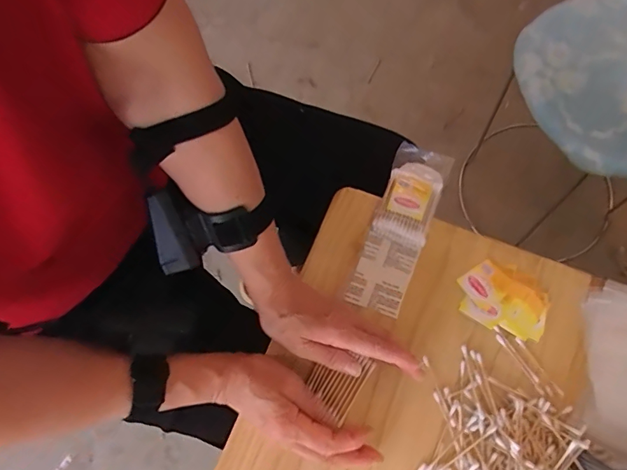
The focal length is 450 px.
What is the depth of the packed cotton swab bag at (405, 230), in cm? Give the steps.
Edge pixels: (428, 150), (369, 308)
Actual size: about 18.6 cm
Apparent size = sqrt((428 - 369)^2 + (308 - 150)^2) = 169 px
Depth = focal length * actual size / apparent size = 450 * 18.6 / 169 = 49.5 cm
